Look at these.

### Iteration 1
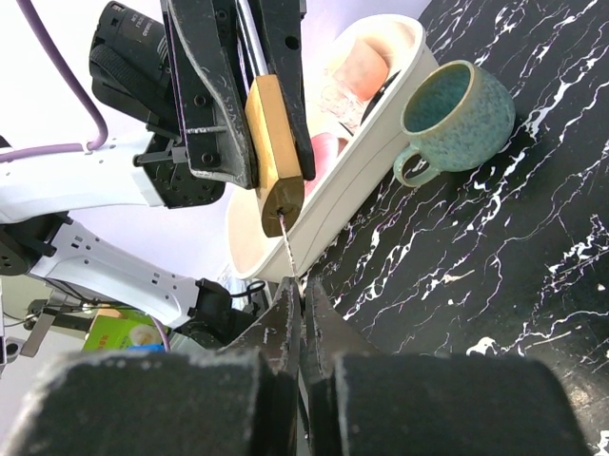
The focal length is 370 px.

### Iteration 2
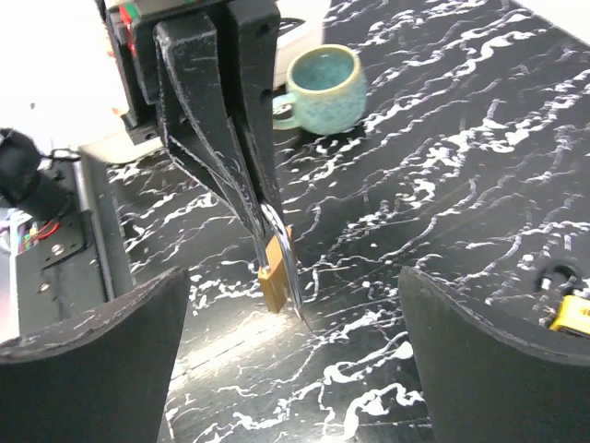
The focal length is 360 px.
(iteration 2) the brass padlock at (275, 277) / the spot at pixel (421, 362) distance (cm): 16.1
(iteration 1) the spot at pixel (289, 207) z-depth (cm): 14.9
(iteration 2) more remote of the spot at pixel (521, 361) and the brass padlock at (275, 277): brass padlock at (275, 277)
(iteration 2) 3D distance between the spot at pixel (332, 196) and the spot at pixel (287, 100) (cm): 13.8
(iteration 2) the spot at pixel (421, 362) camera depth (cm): 12.5
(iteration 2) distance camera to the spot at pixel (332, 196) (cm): 47.0
